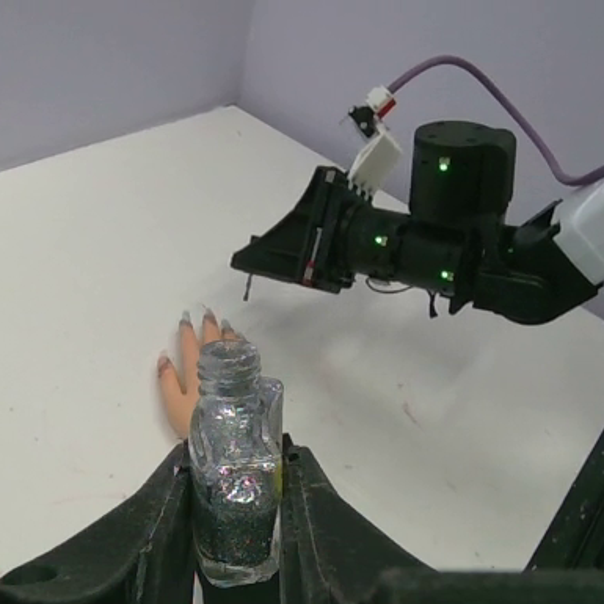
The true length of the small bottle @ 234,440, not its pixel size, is 5.2 cm.
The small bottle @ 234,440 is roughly 1.8 cm across.
